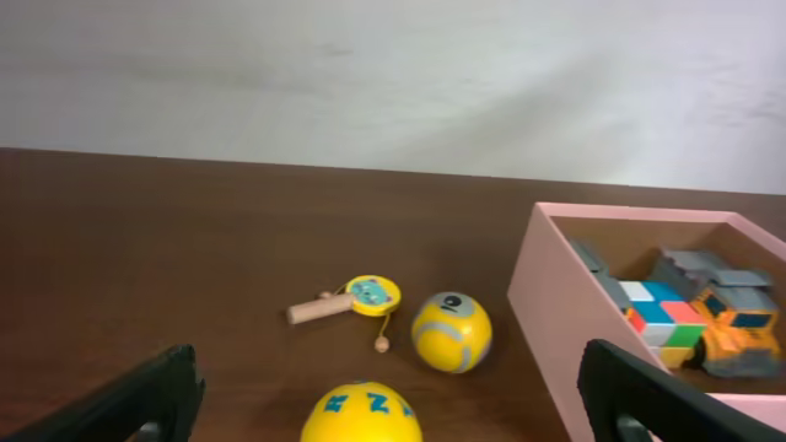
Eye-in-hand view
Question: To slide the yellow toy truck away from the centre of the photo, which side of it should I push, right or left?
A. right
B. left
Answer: B.

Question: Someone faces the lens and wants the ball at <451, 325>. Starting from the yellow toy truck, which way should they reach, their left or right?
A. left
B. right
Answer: B.

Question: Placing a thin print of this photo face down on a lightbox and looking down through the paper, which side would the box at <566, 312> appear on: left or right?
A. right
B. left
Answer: B.

